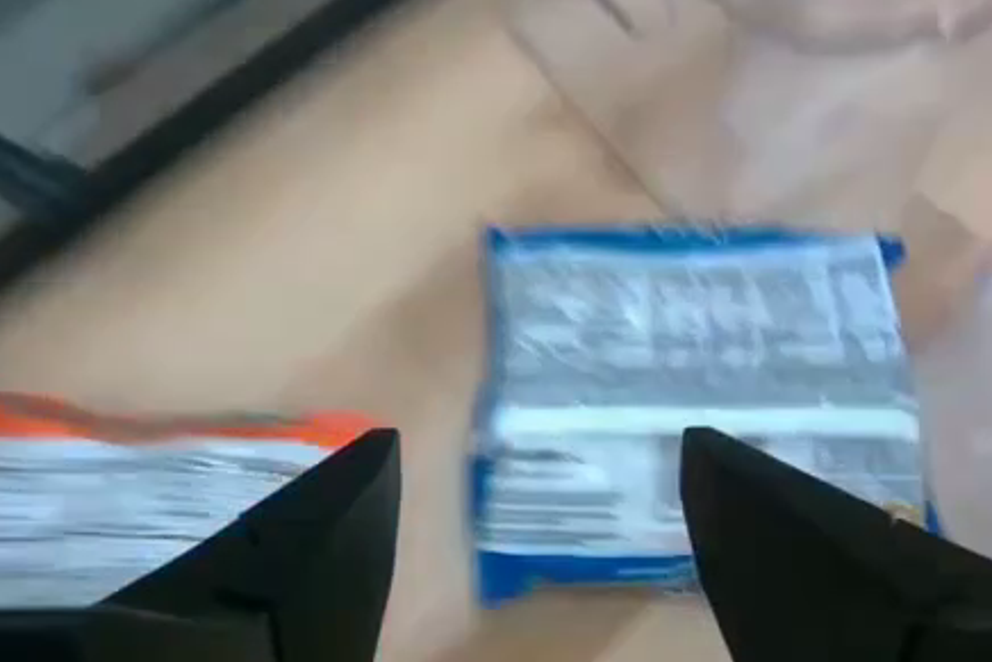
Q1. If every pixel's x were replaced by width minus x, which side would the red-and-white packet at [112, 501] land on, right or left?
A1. Right.

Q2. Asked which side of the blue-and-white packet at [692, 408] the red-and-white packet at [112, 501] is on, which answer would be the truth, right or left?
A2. Left.

